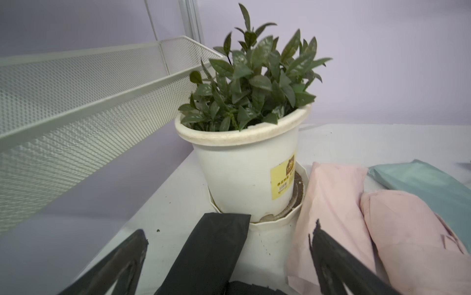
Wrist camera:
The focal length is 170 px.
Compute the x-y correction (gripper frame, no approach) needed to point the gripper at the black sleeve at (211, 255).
0.8 in left, 3.3 in down
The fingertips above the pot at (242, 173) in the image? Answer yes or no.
no
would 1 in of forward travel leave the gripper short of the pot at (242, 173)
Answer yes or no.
yes
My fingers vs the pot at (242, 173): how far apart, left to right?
0.4 in right
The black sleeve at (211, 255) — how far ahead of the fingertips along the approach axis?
around 1.7 in
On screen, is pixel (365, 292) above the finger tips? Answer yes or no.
no
